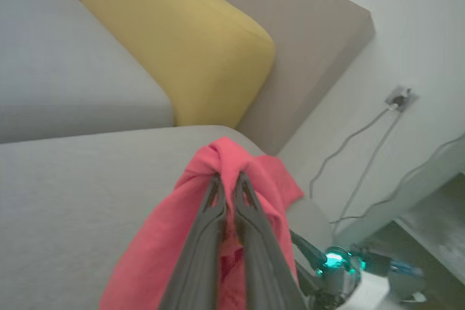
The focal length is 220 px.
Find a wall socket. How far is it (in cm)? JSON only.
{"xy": [402, 97], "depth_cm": 78.6}
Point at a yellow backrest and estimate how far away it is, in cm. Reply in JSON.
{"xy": [200, 46], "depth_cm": 73.2}
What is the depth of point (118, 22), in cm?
100.1
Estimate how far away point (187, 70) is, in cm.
77.8
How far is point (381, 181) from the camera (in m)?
0.813
